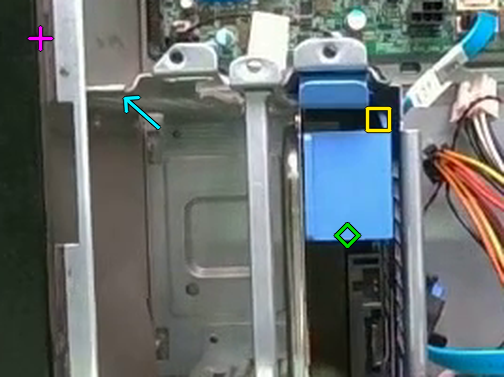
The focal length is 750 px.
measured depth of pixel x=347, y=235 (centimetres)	17.9
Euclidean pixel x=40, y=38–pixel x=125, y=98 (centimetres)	4.7
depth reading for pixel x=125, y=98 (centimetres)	21.3
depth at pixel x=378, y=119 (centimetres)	18.1
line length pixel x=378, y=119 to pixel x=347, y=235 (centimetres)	3.0
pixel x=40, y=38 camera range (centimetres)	16.8
